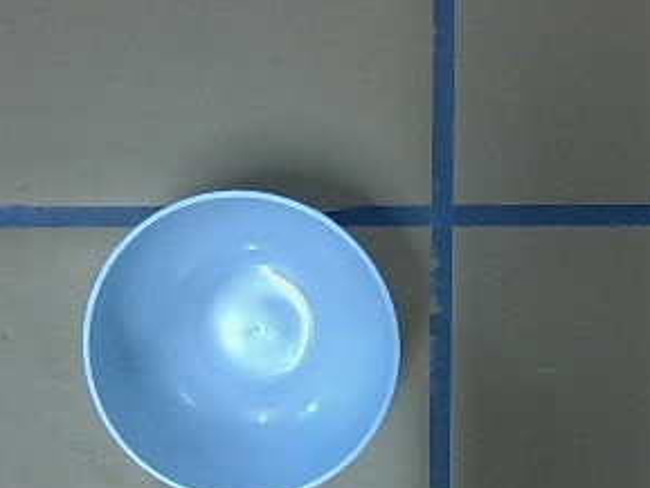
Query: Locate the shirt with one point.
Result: The camera can't see the shirt from here.
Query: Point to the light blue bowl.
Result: (244, 342)
